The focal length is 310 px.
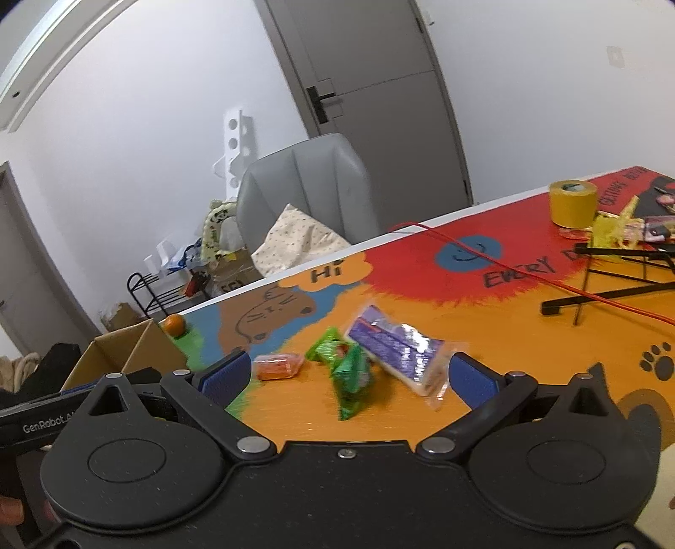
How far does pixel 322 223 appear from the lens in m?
1.060

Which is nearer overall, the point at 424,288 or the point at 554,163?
the point at 424,288

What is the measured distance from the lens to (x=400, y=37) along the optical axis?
142.5 centimetres

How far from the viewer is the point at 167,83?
4.801 ft

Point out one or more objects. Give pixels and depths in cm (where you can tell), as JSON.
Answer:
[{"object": "orange fruit", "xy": [174, 325], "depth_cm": 49.4}, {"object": "orange packet", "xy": [278, 365], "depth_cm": 32.8}, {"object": "black wire stand", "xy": [628, 291]}, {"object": "purple-and-clear packet", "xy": [396, 346]}, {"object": "yellow tape roll", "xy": [572, 202], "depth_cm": 34.6}, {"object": "green packet", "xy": [347, 373], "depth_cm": 25.9}]

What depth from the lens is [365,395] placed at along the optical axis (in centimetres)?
28.1

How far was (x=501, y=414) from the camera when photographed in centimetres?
6.7

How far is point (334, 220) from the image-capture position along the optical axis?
41.10 inches

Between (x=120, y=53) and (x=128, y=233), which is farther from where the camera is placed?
(x=128, y=233)

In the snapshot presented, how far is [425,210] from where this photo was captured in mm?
1991

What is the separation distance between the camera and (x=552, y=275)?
1.034 ft

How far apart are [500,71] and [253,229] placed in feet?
3.769

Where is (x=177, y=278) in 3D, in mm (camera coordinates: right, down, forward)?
(-1254, -6, 2115)

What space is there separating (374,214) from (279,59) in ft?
4.220

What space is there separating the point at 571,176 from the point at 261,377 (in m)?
1.087

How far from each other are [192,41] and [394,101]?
1317 mm

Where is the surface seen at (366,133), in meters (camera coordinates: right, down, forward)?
(0.117, -0.861, 1.733)

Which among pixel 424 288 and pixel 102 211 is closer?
pixel 424 288
